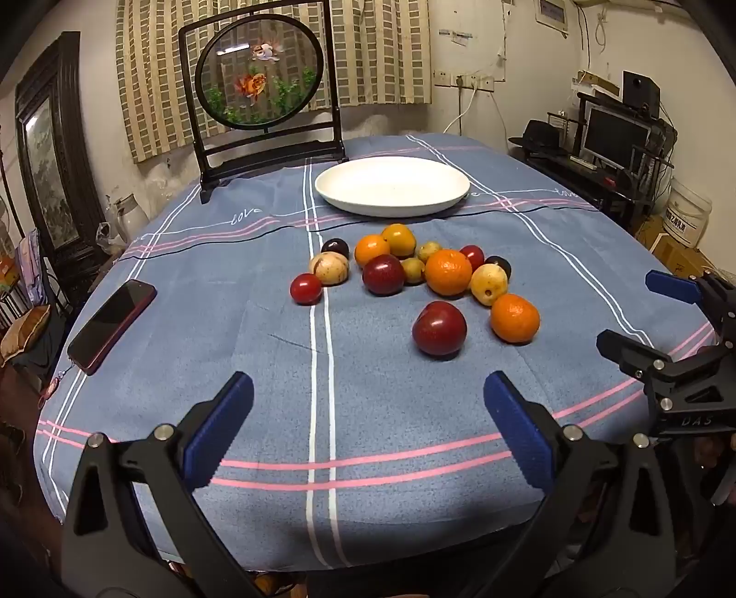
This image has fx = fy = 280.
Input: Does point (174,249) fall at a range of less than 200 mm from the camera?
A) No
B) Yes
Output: A) No
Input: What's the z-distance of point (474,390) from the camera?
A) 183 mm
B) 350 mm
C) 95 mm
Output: A) 183 mm
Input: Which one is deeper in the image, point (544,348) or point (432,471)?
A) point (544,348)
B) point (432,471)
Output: A) point (544,348)
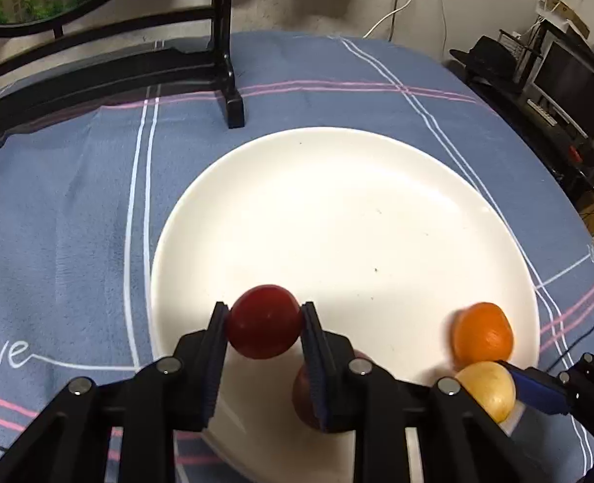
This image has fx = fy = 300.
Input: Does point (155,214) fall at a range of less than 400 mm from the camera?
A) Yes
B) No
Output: A) Yes
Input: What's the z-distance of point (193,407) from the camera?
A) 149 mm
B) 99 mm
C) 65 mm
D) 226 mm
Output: C) 65 mm
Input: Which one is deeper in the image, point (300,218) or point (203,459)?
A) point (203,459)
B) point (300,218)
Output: B) point (300,218)
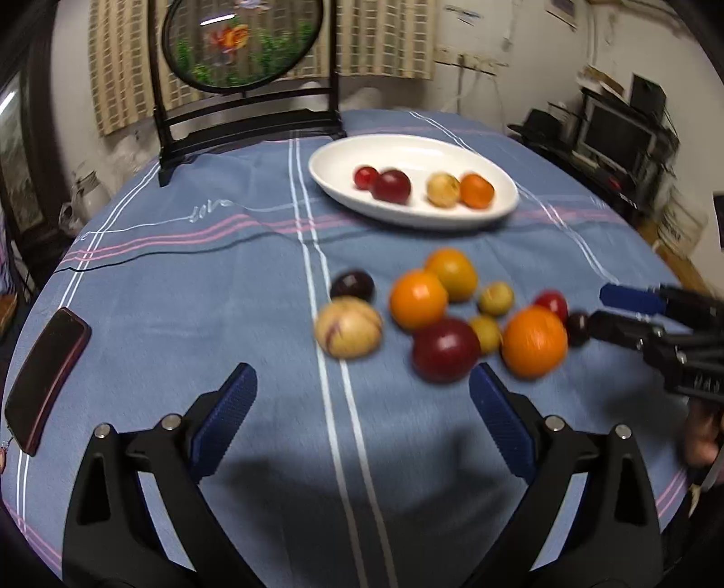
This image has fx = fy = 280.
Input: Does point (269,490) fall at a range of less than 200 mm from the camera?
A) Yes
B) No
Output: A) Yes
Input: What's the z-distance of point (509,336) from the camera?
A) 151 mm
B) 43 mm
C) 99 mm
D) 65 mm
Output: A) 151 mm
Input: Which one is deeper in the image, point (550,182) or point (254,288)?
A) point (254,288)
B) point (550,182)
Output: B) point (550,182)
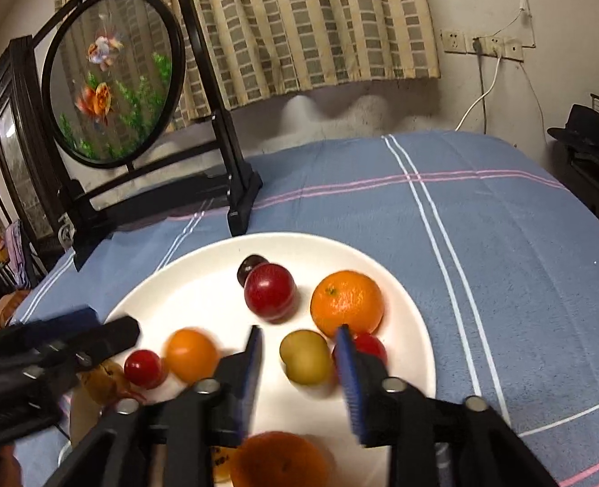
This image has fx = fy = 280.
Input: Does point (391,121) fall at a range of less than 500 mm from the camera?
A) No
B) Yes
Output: A) No
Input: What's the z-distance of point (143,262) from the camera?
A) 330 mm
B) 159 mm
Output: A) 330 mm
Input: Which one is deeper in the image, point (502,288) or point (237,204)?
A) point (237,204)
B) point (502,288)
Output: A) point (237,204)
